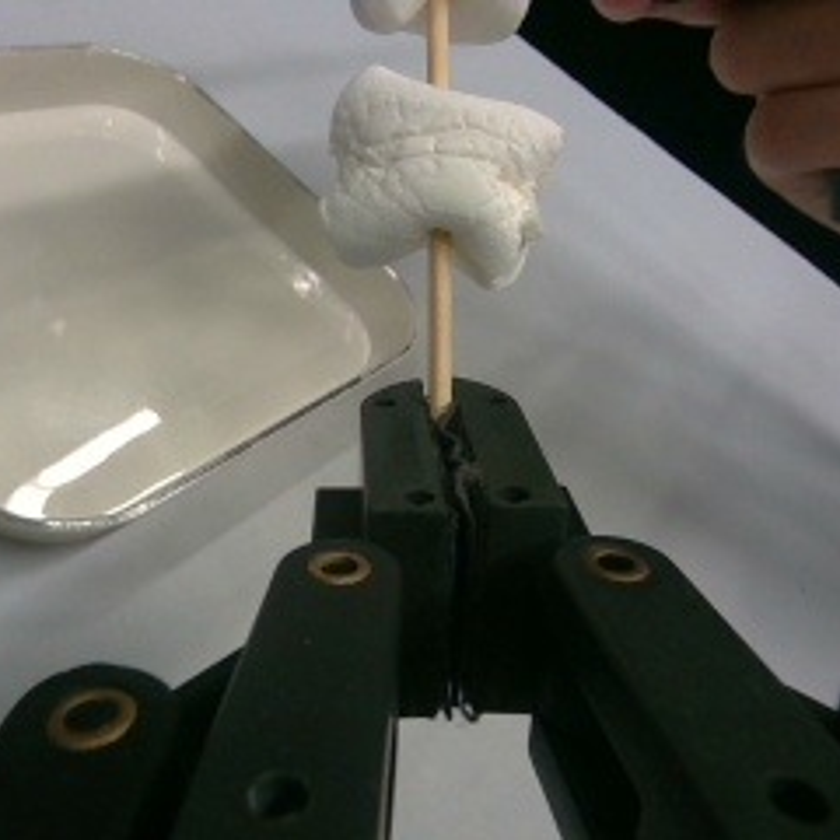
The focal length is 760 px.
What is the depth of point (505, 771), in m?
0.175
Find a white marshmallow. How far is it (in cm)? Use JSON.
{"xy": [446, 155], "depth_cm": 12.8}
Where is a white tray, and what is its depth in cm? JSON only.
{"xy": [33, 239], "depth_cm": 21.2}
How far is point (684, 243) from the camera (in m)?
0.412
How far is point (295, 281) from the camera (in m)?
0.248
